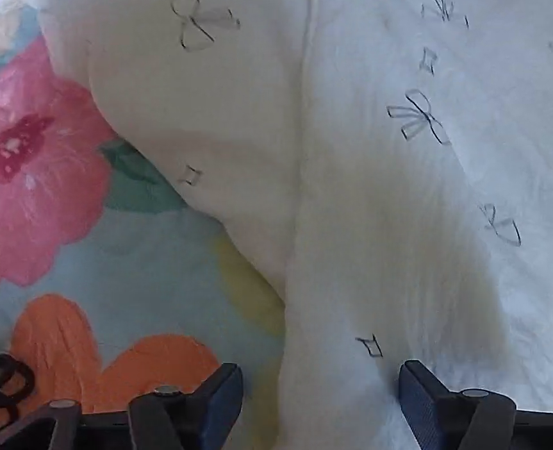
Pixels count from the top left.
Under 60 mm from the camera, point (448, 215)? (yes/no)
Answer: no
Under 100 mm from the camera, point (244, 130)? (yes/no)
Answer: no
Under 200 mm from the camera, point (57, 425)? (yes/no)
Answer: yes
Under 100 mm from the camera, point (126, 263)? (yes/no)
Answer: no
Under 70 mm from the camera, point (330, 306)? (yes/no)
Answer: no
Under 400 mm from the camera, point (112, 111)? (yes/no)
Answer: yes
